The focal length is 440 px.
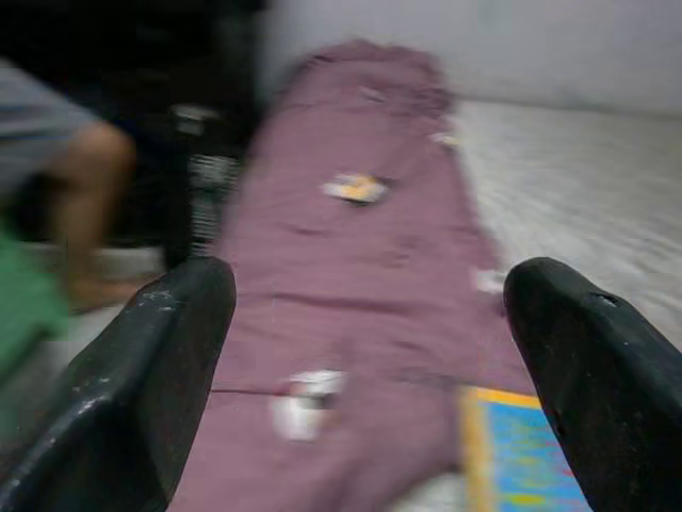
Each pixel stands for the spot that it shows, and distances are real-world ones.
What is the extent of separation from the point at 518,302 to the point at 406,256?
1.775 feet

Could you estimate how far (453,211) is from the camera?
74.8cm

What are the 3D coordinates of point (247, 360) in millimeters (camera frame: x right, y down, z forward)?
(-100, 105, 447)

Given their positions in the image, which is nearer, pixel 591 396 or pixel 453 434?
pixel 591 396

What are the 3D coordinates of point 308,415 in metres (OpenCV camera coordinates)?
(-0.031, 0.137, 0.377)

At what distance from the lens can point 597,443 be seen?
70mm

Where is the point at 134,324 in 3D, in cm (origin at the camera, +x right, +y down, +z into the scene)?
(-3.2, 1.0, 6.6)

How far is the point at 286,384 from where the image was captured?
41.4 cm

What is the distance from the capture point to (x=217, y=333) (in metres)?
0.094

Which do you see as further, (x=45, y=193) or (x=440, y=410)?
(x=45, y=193)

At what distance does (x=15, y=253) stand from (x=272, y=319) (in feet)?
2.227

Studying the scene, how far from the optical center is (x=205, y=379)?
0.085 metres

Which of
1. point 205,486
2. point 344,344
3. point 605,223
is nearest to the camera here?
point 205,486

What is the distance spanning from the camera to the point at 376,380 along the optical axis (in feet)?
1.372

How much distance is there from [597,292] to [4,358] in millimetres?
1064

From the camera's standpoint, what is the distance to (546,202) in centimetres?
84.3

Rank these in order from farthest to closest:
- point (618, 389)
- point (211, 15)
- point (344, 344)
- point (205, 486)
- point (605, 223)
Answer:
point (211, 15), point (605, 223), point (344, 344), point (205, 486), point (618, 389)

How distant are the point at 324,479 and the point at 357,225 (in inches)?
16.90

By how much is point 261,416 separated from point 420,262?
329mm

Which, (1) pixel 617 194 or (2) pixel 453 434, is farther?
(1) pixel 617 194

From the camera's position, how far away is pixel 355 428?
0.369 metres

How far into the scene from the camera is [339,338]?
0.476 m

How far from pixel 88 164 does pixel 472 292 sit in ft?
2.538
